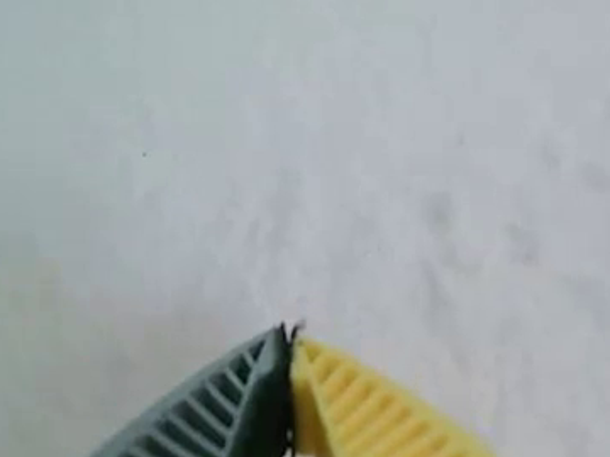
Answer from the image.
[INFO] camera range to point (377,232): 20.1 centimeters.
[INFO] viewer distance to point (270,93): 23.0 centimeters.
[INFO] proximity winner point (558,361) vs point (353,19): Point (558,361).
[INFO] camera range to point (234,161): 21.9 centimeters.
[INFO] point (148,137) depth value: 22.9 centimeters.
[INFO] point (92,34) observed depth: 25.7 centimeters.
